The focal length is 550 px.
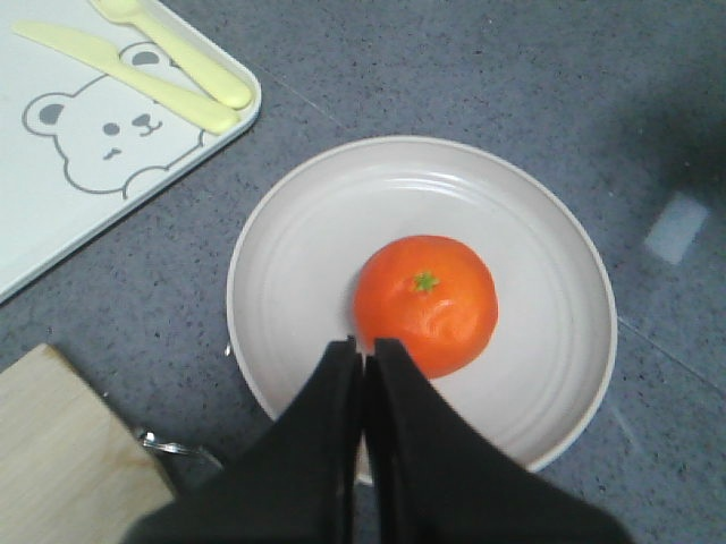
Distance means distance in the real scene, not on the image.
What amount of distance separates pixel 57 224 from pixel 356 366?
25.7 centimetres

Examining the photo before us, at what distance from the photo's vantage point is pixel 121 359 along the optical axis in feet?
0.917

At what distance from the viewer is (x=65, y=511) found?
0.232 metres

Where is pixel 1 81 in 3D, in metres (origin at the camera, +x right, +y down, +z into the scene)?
(-0.229, -0.105, 0.354)

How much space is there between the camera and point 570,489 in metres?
0.271

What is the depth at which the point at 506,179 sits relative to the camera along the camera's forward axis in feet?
1.081

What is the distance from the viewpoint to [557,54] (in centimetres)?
41.5

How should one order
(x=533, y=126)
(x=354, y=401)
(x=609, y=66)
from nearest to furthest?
1. (x=354, y=401)
2. (x=533, y=126)
3. (x=609, y=66)

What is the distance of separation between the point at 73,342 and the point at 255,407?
0.098 metres

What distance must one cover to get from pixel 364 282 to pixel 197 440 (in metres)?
0.108

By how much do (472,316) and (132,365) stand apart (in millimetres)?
169

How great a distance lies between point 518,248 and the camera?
32.9 centimetres

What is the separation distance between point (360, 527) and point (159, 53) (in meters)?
0.315

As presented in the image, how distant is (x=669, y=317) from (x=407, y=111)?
8.05 inches

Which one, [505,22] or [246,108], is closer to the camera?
[246,108]

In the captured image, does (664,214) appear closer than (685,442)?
No

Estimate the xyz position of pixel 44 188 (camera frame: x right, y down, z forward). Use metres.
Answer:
(-0.181, -0.033, 0.318)

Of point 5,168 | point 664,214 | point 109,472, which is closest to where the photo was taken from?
point 109,472

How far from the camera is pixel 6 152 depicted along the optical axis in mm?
328

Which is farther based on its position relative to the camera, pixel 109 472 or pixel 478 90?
pixel 478 90

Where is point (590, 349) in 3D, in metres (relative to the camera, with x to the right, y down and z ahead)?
(0.117, 0.053, 0.290)

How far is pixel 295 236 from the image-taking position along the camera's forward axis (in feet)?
1.033

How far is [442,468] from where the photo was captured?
71 mm
